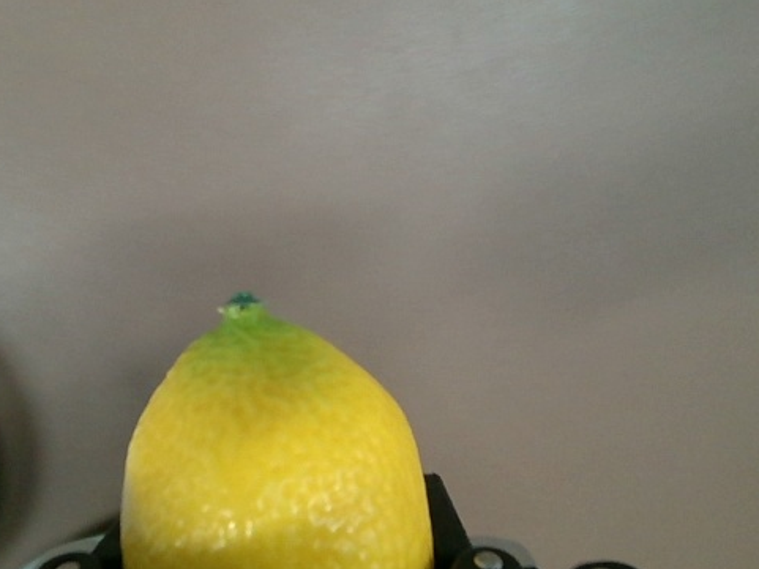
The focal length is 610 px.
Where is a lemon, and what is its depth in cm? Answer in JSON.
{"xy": [278, 524], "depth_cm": 9.5}
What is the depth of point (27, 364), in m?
0.323
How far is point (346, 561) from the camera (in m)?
0.097
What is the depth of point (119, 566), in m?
0.118
